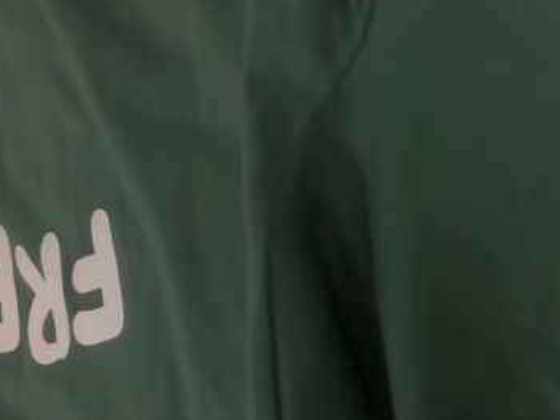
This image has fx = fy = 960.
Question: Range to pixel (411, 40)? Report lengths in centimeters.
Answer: Pixel (411, 40) has a depth from the camera of 24.3 centimeters.

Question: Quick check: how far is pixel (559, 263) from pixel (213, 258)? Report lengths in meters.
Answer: As the crow flies, pixel (559, 263) to pixel (213, 258) is 0.127 meters.

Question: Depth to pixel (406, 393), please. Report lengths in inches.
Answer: Seen from the camera, pixel (406, 393) lies at a depth of 9.4 inches.

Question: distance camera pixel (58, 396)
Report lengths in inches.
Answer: Pixel (58, 396) lies at roughly 15.1 inches from the camera.

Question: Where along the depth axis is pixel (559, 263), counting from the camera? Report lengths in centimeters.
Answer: From where the picture was taken, pixel (559, 263) is about 21.5 centimeters away.

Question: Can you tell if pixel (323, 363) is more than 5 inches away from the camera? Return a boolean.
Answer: True

